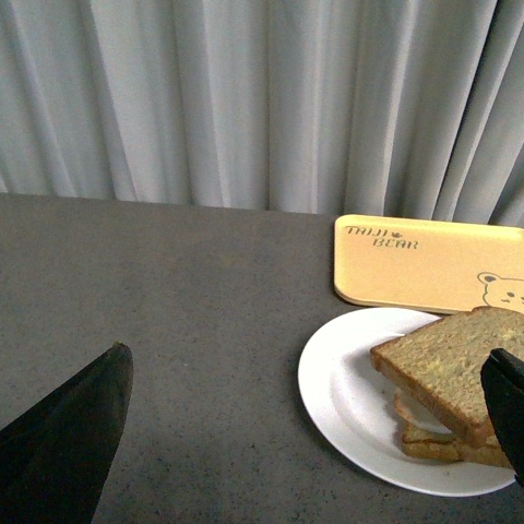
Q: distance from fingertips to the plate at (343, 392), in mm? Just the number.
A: 313
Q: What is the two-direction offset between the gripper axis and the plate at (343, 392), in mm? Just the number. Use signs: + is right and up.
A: (63, -226)
